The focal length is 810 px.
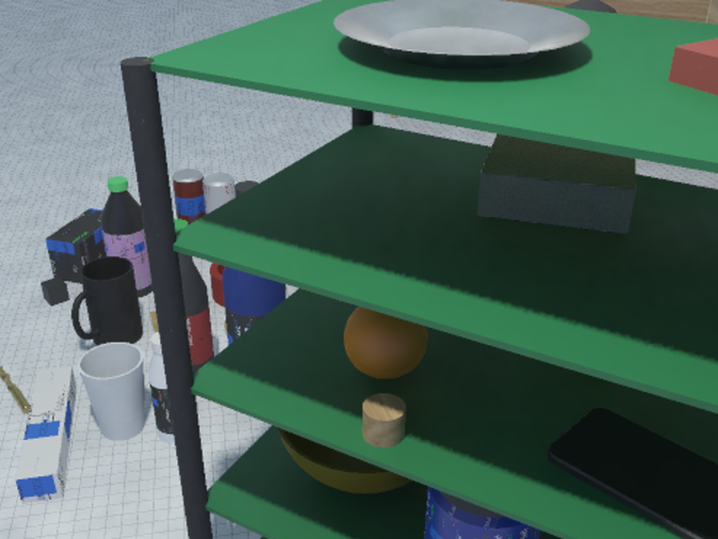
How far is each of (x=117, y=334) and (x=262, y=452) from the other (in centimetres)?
45.8

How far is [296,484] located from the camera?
0.733m

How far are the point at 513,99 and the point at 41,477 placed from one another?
68.8 cm

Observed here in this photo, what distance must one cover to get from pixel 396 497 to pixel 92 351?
452mm

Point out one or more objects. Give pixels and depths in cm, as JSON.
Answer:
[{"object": "mug", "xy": [109, 302], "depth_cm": 111.7}, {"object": "bottle", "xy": [125, 232], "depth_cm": 122.1}, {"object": "plate", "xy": [460, 31], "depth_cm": 58.3}, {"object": "phone", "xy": [680, 491], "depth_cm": 53.8}]

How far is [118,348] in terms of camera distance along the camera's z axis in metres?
0.990

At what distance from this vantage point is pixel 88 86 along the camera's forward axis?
89.77 inches

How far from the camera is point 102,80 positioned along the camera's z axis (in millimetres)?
2331

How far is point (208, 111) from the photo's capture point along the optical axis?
209.5 cm

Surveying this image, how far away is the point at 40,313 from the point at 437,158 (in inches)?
30.44

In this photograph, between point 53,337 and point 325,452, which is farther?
point 53,337

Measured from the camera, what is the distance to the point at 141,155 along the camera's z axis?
0.543m

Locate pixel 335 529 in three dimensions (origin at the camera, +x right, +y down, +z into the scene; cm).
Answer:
(-2.0, 22.3, 68.6)

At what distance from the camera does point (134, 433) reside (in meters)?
0.987

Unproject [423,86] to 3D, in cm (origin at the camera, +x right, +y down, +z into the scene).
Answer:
(3.8, -10.7, 47.7)

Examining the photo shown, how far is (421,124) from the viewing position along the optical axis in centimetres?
201.4
